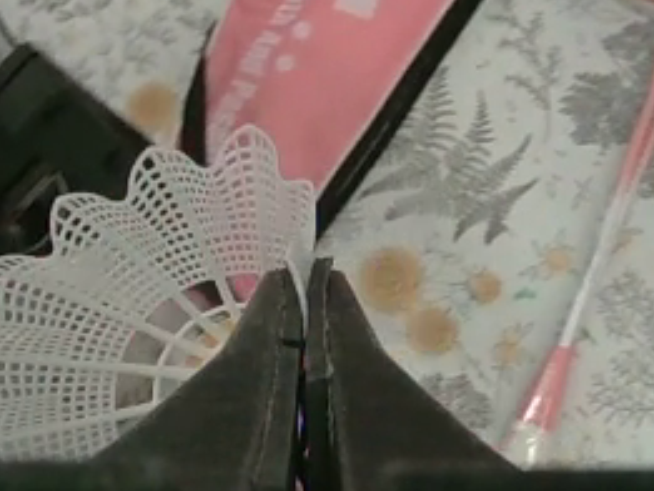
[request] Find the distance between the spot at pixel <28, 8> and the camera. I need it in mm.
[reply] around 740 mm
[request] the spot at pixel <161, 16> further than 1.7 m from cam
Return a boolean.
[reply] false
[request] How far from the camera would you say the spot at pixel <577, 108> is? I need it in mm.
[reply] around 581 mm
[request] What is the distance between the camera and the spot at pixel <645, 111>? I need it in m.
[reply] around 0.550 m
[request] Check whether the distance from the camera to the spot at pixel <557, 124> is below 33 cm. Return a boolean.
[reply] false
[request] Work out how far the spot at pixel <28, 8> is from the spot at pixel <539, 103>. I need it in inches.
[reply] around 15.7 in
